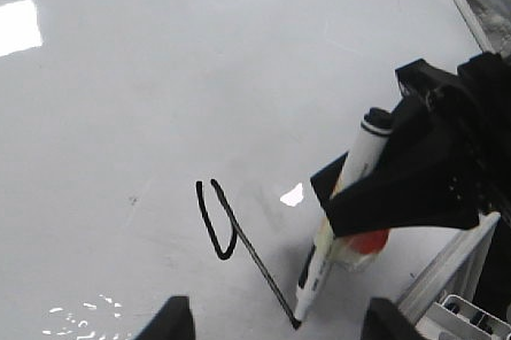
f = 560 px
Q: If the whiteboard at pixel (131, 72) were pushed directly toward the centre of the photo, which way would it move in the image, left or right?
A: right
Q: Suppose a hand presses on the camera-view right side of the marker at pixel (363, 157) and shoves it sideways; will the marker at pixel (363, 157) go away from the gripper or toward the gripper?
A: toward the gripper
Q: If the image were mistakenly rotated a full 360 degrees, which side of centre would the marker at pixel (363, 157) land on, left or right?
A: right
